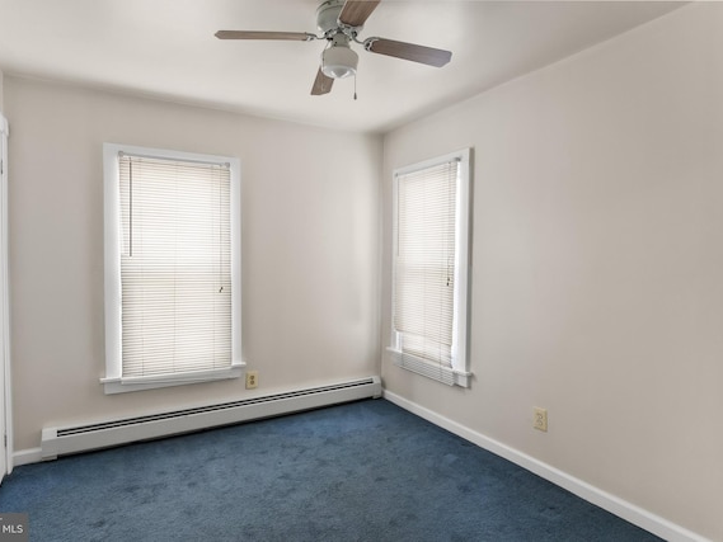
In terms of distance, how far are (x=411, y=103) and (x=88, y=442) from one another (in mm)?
3288

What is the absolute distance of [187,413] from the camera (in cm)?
314

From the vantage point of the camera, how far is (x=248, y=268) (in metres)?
3.44

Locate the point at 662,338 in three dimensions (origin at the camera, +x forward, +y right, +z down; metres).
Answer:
(2.09, 1.45, 0.32)

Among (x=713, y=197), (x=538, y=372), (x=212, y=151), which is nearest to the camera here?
(x=713, y=197)

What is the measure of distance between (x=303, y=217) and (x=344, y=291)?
789 mm

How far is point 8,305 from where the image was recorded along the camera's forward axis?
8.41 ft

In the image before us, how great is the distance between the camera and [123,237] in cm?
294

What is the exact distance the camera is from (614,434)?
228 cm

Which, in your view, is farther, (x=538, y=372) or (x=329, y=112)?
(x=329, y=112)

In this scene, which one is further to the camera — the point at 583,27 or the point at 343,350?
the point at 343,350

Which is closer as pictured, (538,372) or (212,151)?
(538,372)

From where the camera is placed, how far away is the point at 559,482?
99.5 inches

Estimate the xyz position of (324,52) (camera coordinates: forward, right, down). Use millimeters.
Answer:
(1941, -171, -1007)

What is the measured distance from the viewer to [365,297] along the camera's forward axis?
4066mm

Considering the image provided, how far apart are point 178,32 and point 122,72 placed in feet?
2.40

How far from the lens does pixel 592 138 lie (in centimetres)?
236

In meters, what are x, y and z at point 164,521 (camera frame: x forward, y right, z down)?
(2.11, -1.00, 1.27)

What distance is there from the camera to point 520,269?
2.78m

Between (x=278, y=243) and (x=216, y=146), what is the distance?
2.97 ft

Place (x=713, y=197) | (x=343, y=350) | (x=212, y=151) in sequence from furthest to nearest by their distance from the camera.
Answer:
(x=343, y=350) → (x=212, y=151) → (x=713, y=197)

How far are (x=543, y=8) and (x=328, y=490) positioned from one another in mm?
2717

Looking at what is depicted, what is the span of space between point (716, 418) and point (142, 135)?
12.1 feet
